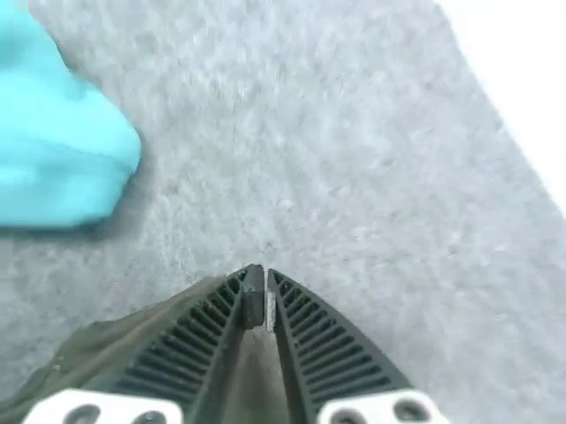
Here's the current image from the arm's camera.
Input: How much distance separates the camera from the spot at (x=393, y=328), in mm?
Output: 216 millimetres
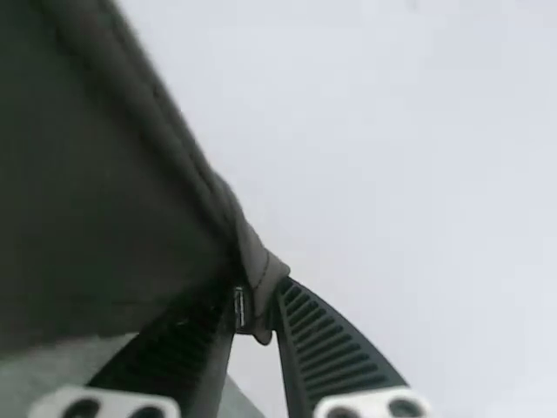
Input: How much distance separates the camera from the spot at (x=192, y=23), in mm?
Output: 318 millimetres
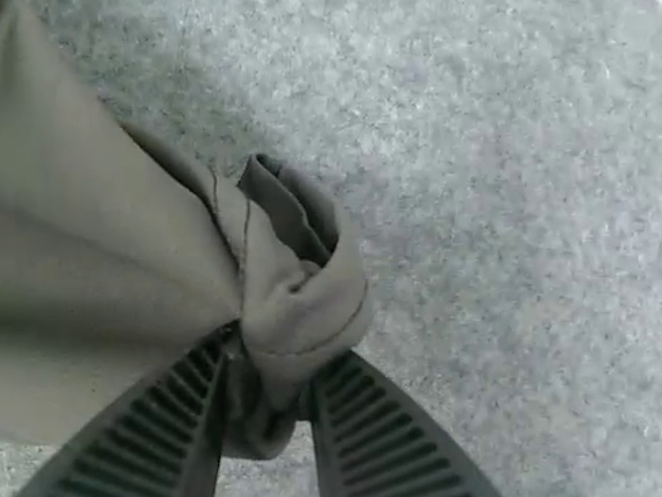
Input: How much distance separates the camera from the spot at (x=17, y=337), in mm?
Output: 178 millimetres
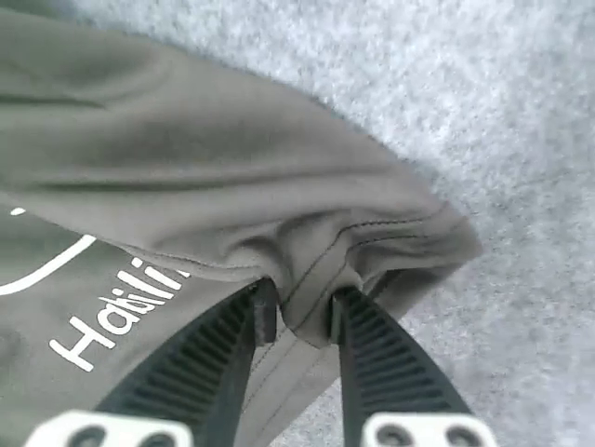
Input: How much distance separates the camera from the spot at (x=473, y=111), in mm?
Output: 141 millimetres
